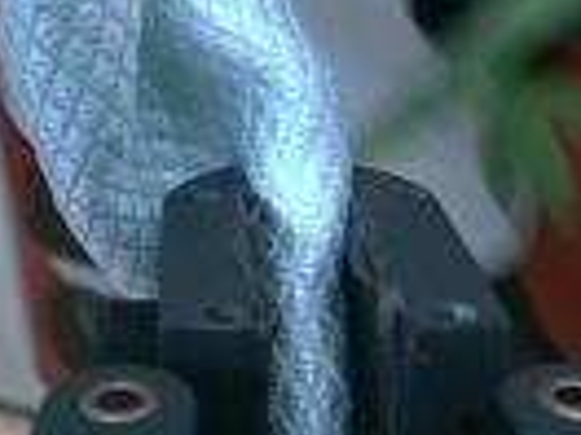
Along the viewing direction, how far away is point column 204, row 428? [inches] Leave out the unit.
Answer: 3.0
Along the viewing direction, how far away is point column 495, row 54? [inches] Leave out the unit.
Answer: 5.8
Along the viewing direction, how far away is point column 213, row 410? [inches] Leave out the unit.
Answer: 3.0
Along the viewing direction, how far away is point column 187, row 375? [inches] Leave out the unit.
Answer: 2.9
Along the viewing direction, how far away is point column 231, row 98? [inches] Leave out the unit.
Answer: 3.7
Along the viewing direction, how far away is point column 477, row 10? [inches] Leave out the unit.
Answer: 5.6
